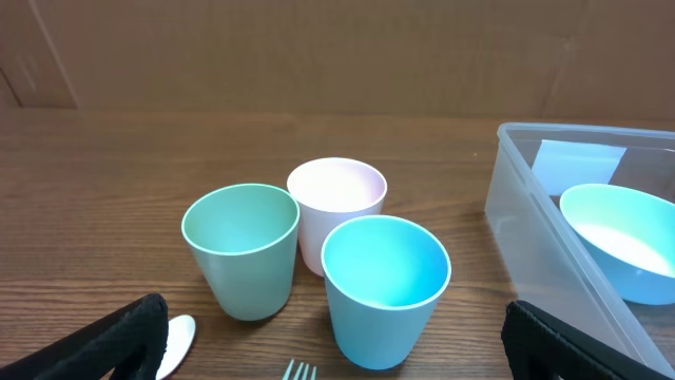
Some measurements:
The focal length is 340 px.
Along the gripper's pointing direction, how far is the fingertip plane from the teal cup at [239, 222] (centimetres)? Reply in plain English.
Estimated 16.5 cm.
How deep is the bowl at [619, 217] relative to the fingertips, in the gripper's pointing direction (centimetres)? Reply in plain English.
22.1 cm in the pointing direction.
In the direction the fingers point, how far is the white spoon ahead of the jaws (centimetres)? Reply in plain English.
I'd say 10.9 cm.
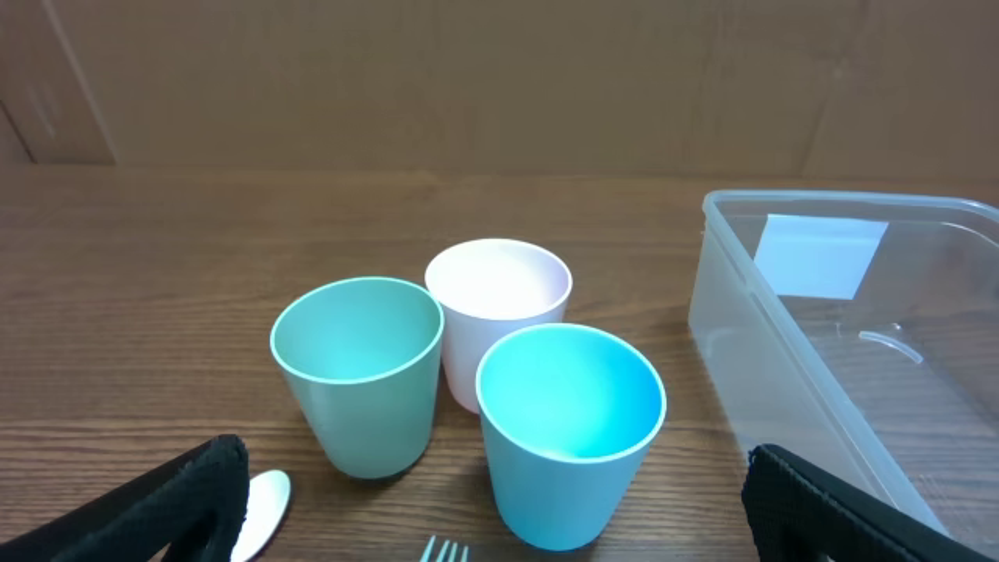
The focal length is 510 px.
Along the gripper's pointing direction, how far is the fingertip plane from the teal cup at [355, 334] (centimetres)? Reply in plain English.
Estimated 16.5 cm.
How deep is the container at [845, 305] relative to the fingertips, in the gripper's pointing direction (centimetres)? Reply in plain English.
25.2 cm in the pointing direction.
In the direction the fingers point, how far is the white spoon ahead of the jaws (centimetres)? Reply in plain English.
I'd say 11.1 cm.
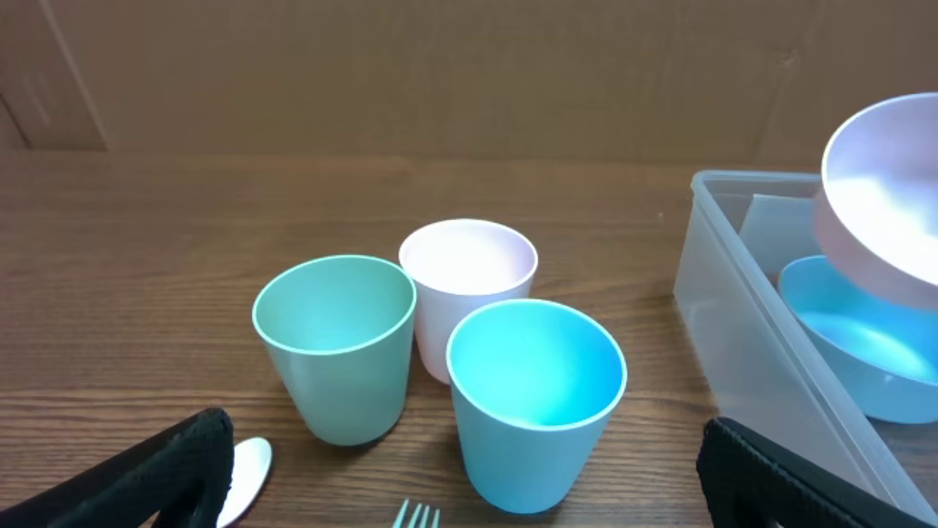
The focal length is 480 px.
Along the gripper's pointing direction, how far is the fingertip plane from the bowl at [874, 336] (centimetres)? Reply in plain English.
Estimated 20.9 cm.
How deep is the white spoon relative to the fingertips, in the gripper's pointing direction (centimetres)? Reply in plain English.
11.0 cm in the pointing direction.
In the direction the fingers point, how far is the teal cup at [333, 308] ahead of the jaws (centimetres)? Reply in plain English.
I'd say 16.5 cm.
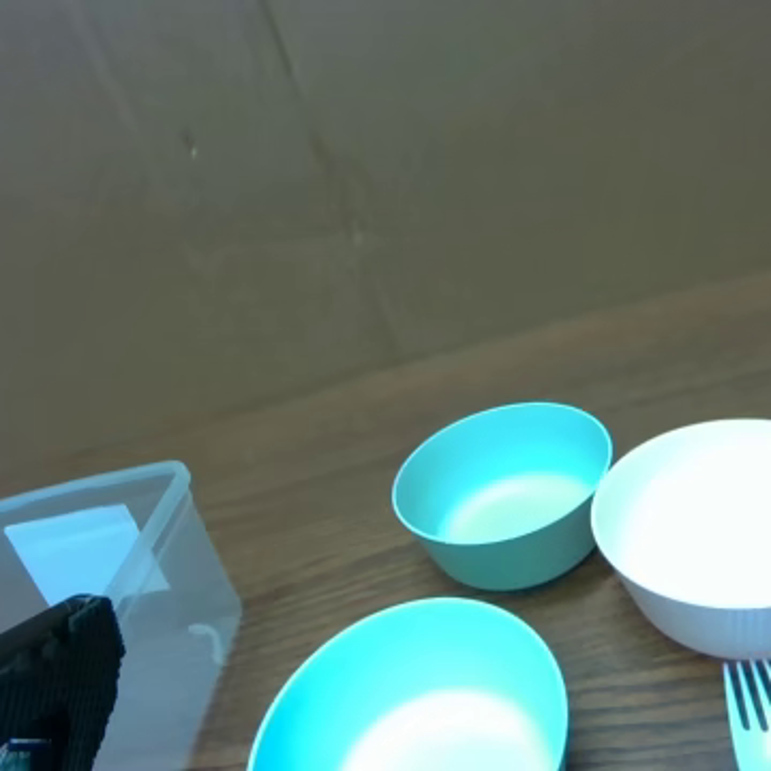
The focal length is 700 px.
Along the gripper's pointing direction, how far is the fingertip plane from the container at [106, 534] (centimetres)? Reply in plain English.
Estimated 24.7 cm.
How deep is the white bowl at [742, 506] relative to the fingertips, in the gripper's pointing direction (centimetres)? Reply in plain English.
20.6 cm in the pointing direction.
